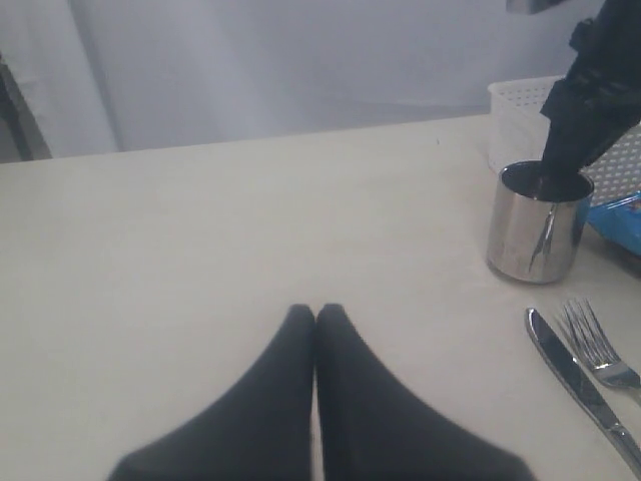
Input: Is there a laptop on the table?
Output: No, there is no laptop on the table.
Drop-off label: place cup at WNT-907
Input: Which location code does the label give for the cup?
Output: WNT-907
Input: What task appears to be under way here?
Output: A dark gripper seems to be handling the metal cup near some cutlery, perhaps to tidy or arrange the tableware.
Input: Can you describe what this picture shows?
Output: A pale tabletop holds a shiny metal cup, a knife and a fork on its right side, with a white basket and something blue behind them, while a dark gripper reaches into the cup and another dark gripper shows at the bottom edge.
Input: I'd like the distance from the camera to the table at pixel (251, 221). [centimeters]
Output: Roughly 51.2 centimeters from the viewpoint.
